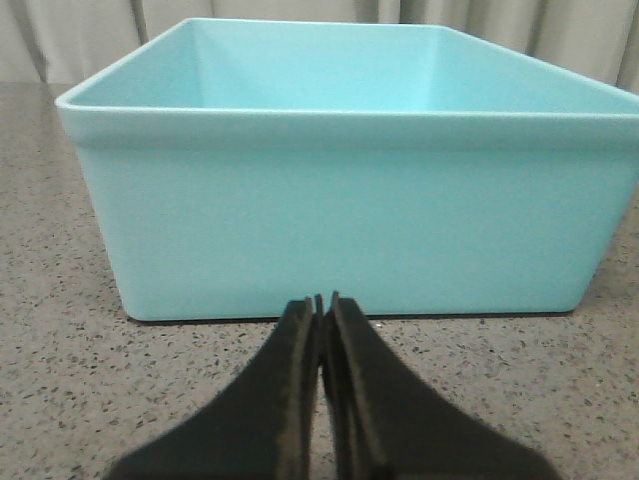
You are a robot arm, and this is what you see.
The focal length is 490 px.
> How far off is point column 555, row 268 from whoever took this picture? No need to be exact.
222 millimetres
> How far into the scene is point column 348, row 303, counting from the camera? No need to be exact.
117 millimetres
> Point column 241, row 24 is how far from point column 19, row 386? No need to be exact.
354 millimetres
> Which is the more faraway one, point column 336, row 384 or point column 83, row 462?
point column 83, row 462
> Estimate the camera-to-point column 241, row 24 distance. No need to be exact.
447 millimetres
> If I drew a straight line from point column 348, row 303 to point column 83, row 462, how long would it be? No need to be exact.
114 millimetres
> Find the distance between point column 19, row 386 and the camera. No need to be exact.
191 millimetres
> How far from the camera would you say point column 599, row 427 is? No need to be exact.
183 millimetres
